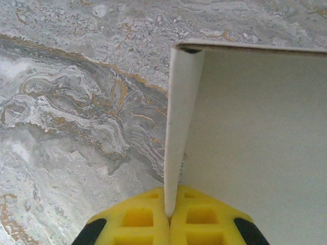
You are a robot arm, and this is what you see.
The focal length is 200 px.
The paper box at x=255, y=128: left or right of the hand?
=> Confirmed: right.
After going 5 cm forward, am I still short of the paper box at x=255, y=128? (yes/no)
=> No.
